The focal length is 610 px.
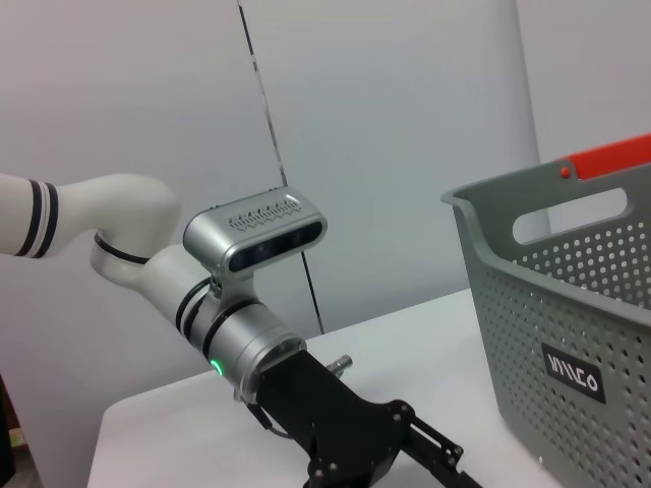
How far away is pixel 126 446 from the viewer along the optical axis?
2.067 feet

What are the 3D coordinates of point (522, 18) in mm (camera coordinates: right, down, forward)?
(242, -290, 793)

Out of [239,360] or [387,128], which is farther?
[387,128]

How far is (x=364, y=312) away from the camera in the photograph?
0.865 m

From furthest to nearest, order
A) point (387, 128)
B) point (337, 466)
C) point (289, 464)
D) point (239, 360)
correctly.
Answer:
1. point (387, 128)
2. point (289, 464)
3. point (239, 360)
4. point (337, 466)

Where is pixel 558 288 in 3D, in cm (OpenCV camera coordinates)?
(12.1, 2.3, 33.2)

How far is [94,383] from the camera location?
30.48 inches

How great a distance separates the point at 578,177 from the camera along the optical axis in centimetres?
52.7

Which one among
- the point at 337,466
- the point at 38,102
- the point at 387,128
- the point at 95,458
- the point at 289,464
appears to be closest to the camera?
the point at 337,466

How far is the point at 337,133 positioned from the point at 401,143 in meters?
0.089

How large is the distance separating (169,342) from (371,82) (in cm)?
42.4

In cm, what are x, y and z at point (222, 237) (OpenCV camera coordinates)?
(-7.4, -0.6, 41.4)

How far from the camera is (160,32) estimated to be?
2.412 ft

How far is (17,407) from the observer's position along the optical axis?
753mm

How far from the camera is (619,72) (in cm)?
66.7

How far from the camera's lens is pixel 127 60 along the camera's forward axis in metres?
0.732

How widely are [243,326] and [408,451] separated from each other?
14.6cm

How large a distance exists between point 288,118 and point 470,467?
0.491 metres

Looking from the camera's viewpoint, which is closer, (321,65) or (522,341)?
(522,341)

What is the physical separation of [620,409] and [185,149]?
1.941 feet

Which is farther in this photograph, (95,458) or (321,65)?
(321,65)

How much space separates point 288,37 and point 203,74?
0.115 meters

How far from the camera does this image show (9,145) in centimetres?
71.3
